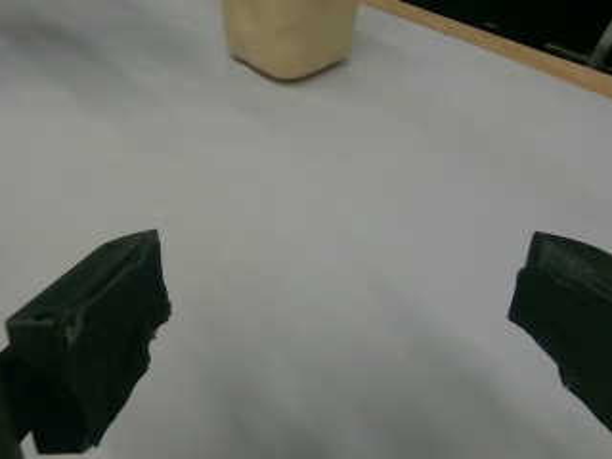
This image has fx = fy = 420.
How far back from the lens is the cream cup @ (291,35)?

around 0.284 metres

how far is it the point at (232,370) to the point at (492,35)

around 0.460 metres

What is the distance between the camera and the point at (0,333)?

around 0.165 metres

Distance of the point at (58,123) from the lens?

around 0.263 metres

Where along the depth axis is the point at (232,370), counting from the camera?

around 0.162 metres

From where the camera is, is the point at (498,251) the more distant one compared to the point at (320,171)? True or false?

false

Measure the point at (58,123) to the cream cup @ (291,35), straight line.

around 0.165 metres

